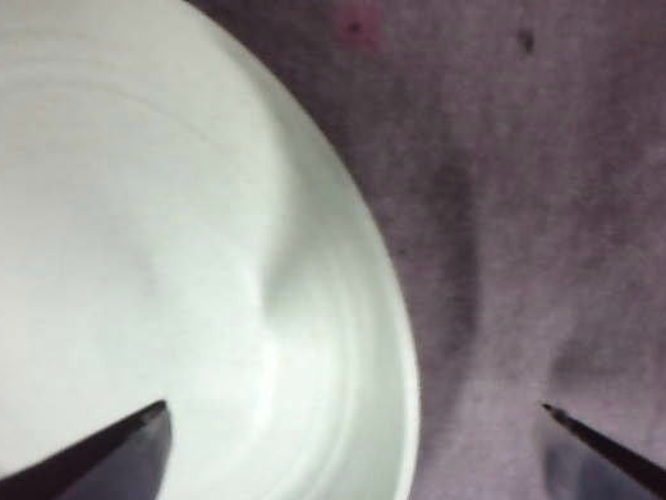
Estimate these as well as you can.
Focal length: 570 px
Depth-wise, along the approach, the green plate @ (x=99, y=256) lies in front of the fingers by 48 mm.
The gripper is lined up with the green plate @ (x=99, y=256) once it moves 77 mm to the left and 24 mm up.
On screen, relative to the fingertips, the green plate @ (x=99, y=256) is higher.
